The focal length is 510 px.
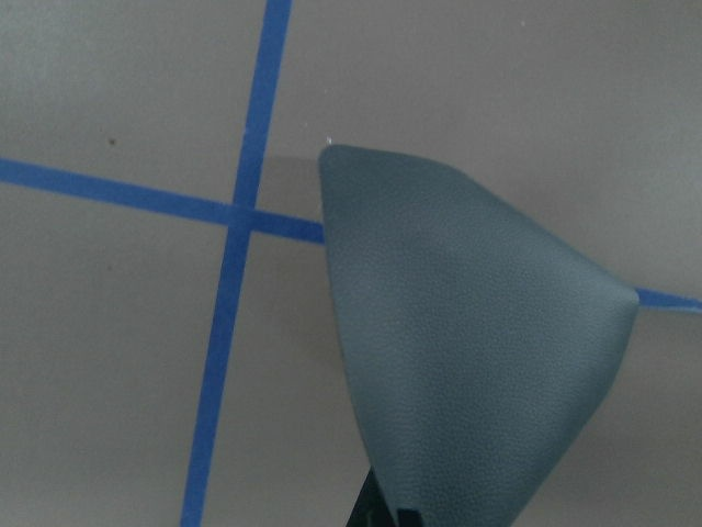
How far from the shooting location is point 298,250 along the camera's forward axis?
0.742 ft

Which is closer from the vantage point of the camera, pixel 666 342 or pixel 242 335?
pixel 242 335

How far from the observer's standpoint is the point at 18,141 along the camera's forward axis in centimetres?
20.6

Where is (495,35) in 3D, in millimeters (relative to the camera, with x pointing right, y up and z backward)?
(62, 98, -219)

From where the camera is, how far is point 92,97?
0.675ft

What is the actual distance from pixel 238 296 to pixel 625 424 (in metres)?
0.21

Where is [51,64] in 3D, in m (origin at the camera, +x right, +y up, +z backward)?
(-0.120, 0.079, -0.202)

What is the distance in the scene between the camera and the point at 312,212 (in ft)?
0.73

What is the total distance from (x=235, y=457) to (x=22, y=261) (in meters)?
0.13

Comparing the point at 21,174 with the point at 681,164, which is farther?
the point at 681,164

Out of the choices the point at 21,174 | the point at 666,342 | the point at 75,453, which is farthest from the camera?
the point at 666,342

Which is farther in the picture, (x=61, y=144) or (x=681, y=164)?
(x=681, y=164)

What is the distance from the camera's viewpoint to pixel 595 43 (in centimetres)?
22.1

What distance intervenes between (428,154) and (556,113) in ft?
0.20

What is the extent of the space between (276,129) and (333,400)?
12.8 cm

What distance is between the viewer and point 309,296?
0.23m

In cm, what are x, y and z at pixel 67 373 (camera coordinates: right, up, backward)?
(-12.8, -5.0, -22.7)

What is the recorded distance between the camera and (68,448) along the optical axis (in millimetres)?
233

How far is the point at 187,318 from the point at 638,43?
0.773 feet

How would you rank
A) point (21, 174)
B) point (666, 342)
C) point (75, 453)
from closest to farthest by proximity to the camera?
point (21, 174) → point (75, 453) → point (666, 342)

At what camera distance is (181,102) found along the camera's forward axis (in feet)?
0.69

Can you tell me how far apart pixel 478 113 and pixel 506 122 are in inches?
0.52

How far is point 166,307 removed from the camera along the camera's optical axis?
0.23 metres
